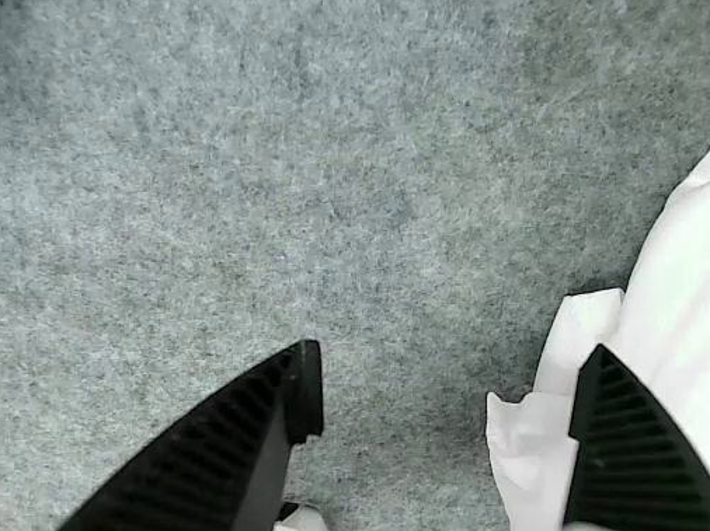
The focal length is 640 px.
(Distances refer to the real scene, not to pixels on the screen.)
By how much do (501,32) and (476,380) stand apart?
12.3 cm

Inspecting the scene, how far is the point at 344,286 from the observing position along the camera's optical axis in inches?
8.57

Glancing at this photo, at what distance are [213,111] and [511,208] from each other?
0.097 m

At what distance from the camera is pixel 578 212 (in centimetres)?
20.6

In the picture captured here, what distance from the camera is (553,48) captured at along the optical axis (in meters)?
0.180

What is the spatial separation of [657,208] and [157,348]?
0.176m

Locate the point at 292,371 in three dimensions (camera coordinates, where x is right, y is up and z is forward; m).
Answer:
(-0.012, -0.020, 0.121)

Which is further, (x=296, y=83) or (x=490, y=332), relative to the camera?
(x=490, y=332)

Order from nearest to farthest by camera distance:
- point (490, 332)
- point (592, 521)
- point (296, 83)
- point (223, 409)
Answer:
point (592, 521)
point (223, 409)
point (296, 83)
point (490, 332)

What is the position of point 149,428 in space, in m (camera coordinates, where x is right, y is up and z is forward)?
(-0.080, -0.064, 0.250)

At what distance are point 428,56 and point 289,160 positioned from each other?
0.051 m

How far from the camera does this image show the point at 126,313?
0.223 m

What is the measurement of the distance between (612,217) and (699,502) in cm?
13.5

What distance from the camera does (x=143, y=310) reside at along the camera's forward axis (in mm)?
223

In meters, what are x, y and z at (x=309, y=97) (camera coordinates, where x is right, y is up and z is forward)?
(-0.013, 0.049, 0.186)

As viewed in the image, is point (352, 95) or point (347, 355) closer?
point (352, 95)

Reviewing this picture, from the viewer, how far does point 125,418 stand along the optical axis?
247mm

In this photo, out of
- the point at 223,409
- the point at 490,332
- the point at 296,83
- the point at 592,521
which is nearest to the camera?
the point at 592,521

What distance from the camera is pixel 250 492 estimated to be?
3.65 inches

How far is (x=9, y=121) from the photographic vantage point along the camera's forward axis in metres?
0.190

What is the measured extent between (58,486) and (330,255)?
0.523 ft

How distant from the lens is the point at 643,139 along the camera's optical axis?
0.637 ft

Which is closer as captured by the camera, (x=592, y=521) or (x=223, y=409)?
(x=592, y=521)
